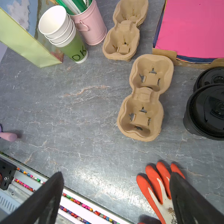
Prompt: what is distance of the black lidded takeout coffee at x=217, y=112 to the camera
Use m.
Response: 0.188

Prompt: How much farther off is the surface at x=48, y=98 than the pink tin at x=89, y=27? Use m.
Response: 0.078

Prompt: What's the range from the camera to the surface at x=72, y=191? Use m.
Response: 0.363

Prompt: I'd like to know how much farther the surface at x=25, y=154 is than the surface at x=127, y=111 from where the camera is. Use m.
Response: 0.112

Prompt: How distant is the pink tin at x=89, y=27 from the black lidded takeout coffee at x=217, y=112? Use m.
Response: 0.398

